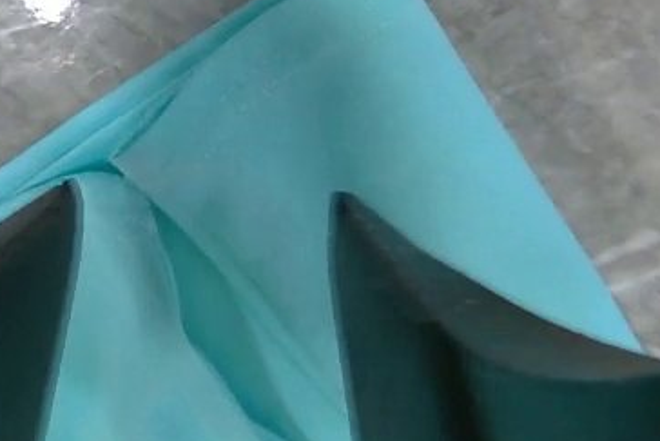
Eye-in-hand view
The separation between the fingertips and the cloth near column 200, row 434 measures 11 cm.
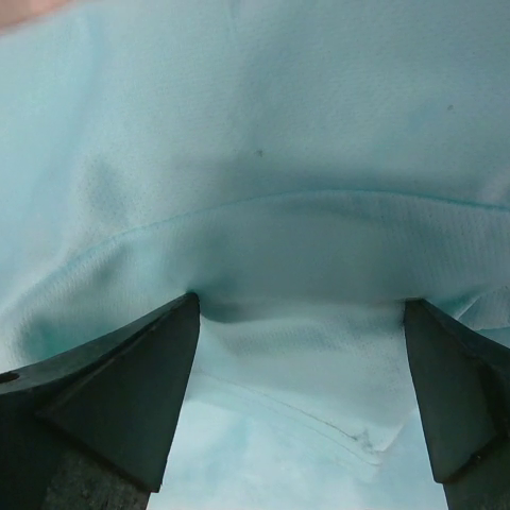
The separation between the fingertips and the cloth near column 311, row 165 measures 5 cm.
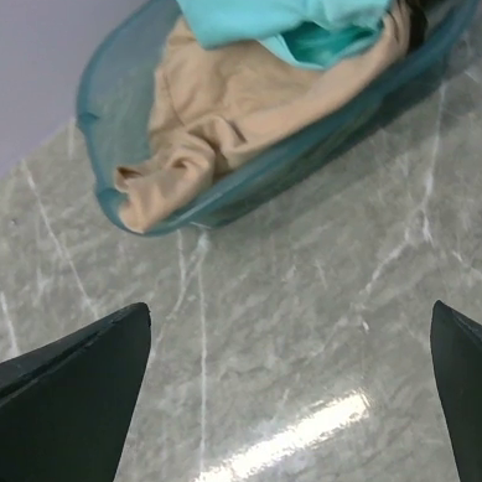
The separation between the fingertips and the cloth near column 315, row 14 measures 28 cm.
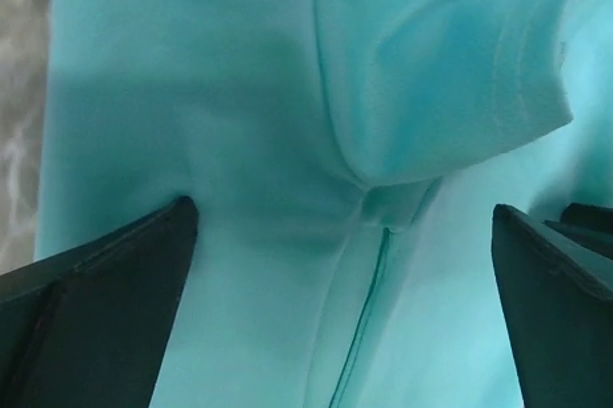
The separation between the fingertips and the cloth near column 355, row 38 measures 5 cm.
